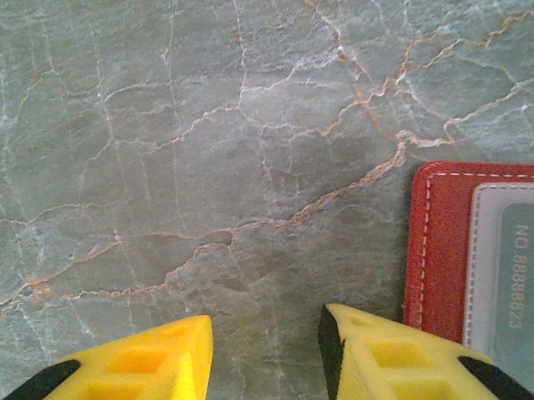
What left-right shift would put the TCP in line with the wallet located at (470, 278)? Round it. right 5 cm
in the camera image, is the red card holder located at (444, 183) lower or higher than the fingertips higher
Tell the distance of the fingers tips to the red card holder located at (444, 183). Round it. about 6 cm
